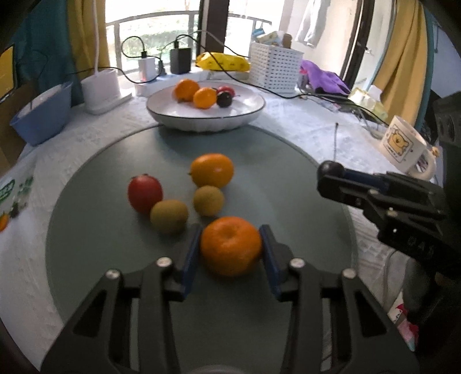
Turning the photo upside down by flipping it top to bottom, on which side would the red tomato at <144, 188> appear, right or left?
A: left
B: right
A

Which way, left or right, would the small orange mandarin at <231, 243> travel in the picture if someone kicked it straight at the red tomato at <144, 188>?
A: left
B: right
A

